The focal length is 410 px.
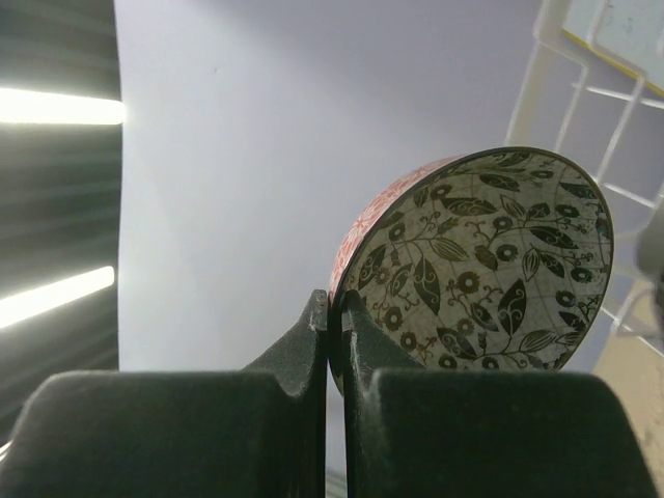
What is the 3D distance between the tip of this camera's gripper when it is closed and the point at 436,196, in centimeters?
6.1

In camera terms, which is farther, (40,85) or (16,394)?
(16,394)

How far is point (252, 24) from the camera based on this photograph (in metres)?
0.659

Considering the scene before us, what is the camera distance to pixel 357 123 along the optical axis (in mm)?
641

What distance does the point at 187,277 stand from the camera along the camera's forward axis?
34.62 inches

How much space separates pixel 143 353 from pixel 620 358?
99.1 cm

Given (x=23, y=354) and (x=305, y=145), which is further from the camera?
(x=23, y=354)

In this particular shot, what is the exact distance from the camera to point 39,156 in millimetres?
1596

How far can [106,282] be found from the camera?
2.054m

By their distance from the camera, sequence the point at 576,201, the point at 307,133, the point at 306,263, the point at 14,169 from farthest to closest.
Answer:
the point at 14,169, the point at 306,263, the point at 307,133, the point at 576,201

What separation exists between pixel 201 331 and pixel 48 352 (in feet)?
5.189

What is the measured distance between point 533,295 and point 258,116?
0.625m

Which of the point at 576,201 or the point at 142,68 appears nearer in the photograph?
the point at 576,201

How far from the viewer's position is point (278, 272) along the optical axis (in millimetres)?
782

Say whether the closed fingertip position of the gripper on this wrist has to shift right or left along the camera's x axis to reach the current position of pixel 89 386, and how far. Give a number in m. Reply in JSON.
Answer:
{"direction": "left", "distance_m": 0.020}

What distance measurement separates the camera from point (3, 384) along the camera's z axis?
1797mm

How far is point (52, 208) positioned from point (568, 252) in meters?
2.017

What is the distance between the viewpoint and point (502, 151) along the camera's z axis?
0.145 metres

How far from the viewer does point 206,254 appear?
0.838m

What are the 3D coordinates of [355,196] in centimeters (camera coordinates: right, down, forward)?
(2.7, -9.6, 67.7)

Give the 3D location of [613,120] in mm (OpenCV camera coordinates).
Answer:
(349, -170, 511)

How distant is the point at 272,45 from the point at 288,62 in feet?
0.132

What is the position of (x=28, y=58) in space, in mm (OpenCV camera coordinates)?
(-1164, -734, 1509)

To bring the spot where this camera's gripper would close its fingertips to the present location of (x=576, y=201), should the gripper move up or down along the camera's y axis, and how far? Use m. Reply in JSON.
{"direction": "up", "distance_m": 0.037}

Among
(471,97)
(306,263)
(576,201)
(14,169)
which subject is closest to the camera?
(576,201)

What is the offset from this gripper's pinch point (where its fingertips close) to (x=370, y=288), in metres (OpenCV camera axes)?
(0.015, -0.001, 0.022)

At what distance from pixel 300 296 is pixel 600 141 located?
53.5cm
